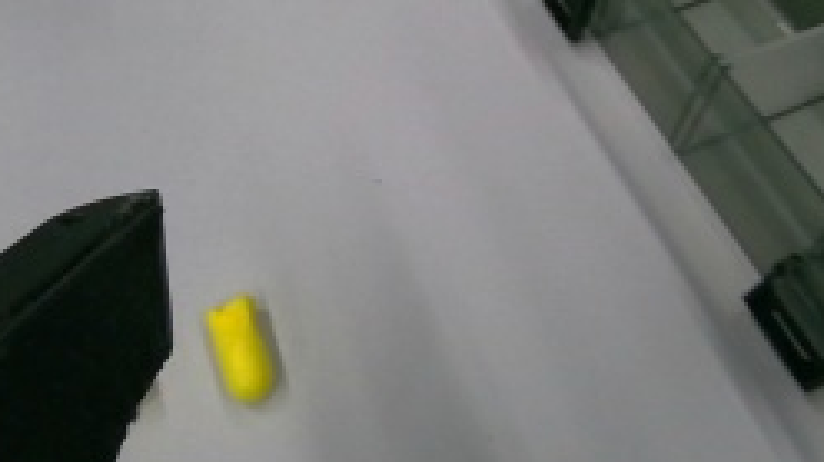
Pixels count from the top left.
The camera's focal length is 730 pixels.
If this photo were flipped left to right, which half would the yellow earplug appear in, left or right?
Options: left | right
right
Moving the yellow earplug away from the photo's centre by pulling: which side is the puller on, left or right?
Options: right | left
left
